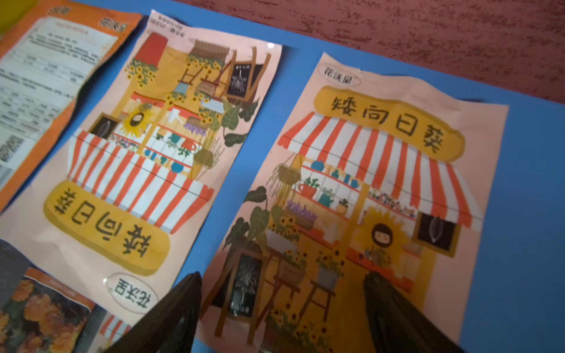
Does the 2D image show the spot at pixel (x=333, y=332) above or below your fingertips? below
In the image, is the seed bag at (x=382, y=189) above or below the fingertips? above
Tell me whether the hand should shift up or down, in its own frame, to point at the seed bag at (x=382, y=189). up
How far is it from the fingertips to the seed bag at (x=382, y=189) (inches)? 2.8
